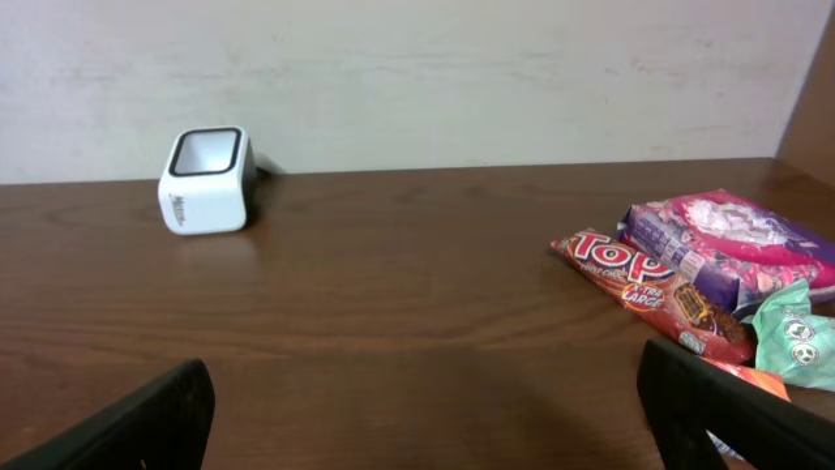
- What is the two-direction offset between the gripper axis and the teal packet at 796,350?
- The sideways and vertical offset from the gripper's axis to the teal packet at 796,350 is 242 mm to the right and 107 mm down.
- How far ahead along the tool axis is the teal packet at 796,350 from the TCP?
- 141 mm forward.
